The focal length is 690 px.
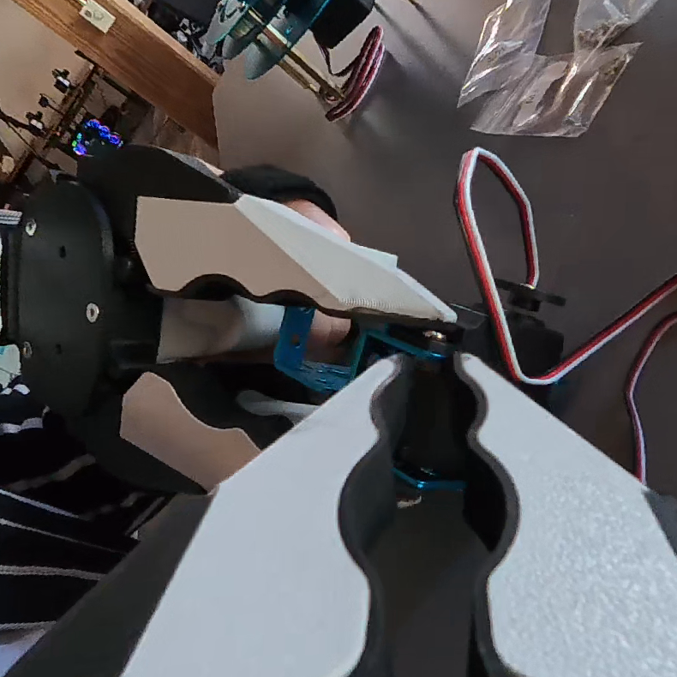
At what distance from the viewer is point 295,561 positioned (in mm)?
84

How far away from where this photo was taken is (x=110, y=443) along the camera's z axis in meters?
0.223

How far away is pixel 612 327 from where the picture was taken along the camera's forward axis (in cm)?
18.0

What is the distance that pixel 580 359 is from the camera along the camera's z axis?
181 mm

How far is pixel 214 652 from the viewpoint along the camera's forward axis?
0.238ft

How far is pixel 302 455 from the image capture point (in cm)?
10.3

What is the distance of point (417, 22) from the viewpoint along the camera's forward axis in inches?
16.57

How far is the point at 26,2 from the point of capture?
3499 millimetres

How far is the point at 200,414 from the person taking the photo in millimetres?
197
